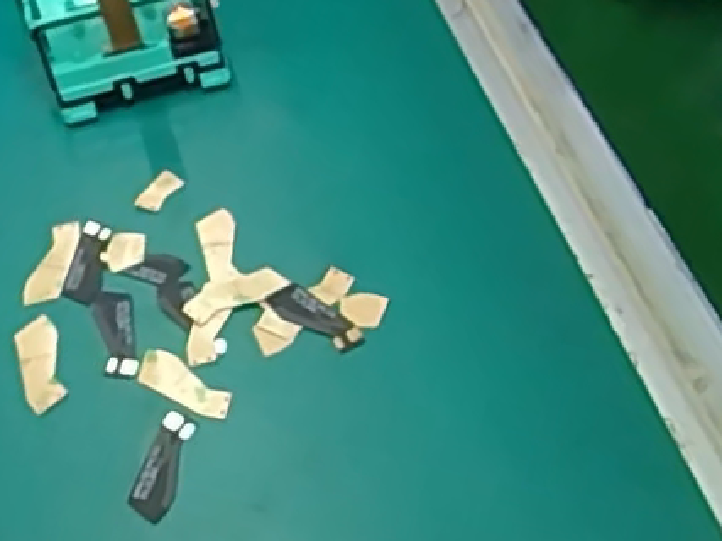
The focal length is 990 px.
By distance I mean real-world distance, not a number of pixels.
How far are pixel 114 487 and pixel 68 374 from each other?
0.047 m

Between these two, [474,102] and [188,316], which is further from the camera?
[474,102]

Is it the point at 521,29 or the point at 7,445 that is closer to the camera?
the point at 7,445

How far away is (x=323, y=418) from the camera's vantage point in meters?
0.333

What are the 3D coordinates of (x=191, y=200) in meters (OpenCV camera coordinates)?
(-0.066, -0.028, 0.388)

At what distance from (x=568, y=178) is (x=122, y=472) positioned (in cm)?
20.1

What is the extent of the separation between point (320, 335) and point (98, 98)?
149mm

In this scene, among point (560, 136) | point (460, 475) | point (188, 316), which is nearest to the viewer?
point (460, 475)

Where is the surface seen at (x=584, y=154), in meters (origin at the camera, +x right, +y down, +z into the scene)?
(0.091, -0.047, 0.400)

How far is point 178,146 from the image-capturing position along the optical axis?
409 millimetres

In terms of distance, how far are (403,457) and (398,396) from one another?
0.075 ft

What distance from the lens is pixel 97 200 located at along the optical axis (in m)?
0.393

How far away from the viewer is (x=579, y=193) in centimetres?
38.7

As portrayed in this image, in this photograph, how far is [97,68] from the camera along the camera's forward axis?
1.337ft

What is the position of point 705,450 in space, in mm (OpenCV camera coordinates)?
(112, 59, 323)

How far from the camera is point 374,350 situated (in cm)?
34.9

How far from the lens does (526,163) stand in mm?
396

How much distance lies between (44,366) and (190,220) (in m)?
0.077

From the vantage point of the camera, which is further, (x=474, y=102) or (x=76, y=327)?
(x=474, y=102)

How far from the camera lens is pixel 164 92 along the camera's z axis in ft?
1.371

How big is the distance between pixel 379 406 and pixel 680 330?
11.0 cm

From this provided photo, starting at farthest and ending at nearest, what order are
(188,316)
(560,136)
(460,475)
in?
(560,136)
(188,316)
(460,475)

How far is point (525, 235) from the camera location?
37.6cm
